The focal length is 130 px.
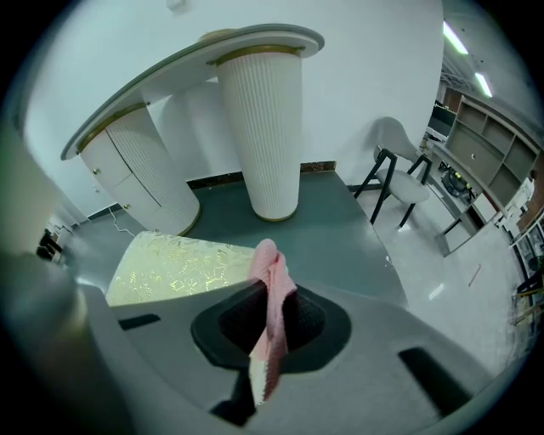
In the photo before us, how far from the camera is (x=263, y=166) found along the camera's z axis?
476mm

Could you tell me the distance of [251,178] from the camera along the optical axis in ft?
1.813

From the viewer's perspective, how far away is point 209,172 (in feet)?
3.149

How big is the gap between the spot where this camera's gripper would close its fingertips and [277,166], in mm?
442

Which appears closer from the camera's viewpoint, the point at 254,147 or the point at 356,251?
the point at 254,147

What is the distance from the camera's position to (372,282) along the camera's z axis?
455 mm

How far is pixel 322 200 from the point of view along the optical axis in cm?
80.7

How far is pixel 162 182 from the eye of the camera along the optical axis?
20.62 inches

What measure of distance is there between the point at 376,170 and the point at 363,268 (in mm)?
647

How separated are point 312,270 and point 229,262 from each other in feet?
1.568

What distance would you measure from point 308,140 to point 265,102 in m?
0.634

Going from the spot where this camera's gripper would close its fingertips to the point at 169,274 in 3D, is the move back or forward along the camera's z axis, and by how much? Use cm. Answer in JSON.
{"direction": "forward", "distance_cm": 4.9}

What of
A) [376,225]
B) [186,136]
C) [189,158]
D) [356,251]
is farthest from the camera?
[376,225]

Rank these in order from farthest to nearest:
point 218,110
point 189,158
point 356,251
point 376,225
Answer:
1. point 376,225
2. point 189,158
3. point 218,110
4. point 356,251

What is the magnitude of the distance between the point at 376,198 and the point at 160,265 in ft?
5.642

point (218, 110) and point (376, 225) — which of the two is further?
point (376, 225)

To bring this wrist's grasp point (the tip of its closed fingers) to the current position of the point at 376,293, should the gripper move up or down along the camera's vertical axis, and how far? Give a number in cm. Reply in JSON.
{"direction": "down", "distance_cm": 30.2}

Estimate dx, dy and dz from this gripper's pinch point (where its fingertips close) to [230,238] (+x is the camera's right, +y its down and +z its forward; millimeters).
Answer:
(-231, 85, 590)

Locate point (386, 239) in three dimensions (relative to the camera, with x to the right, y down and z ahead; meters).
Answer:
(0.982, 0.219, 0.886)

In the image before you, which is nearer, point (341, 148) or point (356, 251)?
point (356, 251)

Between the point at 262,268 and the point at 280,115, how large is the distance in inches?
16.53

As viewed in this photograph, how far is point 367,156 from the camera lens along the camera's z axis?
92.5 centimetres

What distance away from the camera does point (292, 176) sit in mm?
545

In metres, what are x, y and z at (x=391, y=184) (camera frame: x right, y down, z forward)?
(0.741, -0.182, 0.622)

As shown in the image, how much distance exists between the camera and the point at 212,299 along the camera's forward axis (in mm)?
63

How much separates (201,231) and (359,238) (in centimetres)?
92.6

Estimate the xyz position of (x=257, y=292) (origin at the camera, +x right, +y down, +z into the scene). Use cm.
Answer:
(-1.1, 5.6, 8.3)
